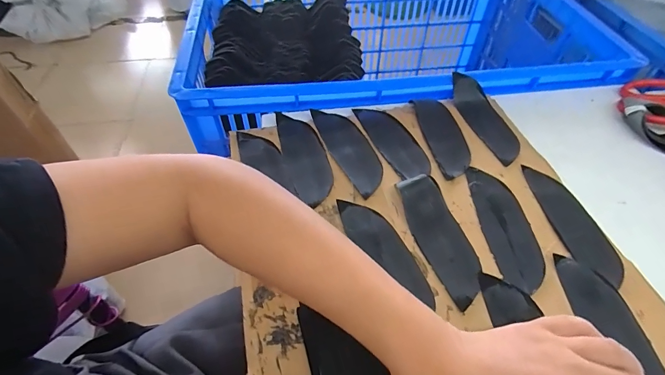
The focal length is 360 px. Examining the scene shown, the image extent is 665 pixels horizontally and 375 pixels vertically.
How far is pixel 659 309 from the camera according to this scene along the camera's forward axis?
31.1 centimetres

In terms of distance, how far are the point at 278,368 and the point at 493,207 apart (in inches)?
10.29

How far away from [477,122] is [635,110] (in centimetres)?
19.5

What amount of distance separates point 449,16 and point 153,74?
1.77 meters

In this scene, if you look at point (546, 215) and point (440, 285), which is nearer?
point (440, 285)

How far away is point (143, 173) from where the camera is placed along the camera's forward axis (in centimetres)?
24.0

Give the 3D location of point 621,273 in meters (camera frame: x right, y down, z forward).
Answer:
(0.265, 0.079, 0.329)

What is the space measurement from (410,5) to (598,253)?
730mm

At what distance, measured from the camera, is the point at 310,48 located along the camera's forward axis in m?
0.71

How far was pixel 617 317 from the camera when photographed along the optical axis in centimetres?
30.1

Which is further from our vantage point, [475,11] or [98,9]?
[98,9]

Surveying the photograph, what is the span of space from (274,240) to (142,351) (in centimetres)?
31.7

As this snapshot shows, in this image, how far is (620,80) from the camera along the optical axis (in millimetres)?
528

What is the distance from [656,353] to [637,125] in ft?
0.98

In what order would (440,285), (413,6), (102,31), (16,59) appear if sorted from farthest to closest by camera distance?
(102,31) > (16,59) > (413,6) > (440,285)

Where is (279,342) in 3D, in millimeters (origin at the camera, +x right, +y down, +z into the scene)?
(-43, 126, 292)

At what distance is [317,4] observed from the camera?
0.80 meters

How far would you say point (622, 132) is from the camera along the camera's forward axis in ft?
1.52

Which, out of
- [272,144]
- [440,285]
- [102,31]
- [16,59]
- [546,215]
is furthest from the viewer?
[102,31]

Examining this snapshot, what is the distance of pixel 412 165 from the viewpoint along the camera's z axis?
409mm

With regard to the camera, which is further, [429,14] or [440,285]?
[429,14]

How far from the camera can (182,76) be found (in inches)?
18.73

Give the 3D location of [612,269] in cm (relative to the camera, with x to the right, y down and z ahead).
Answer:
(25.8, 7.6, 33.1)
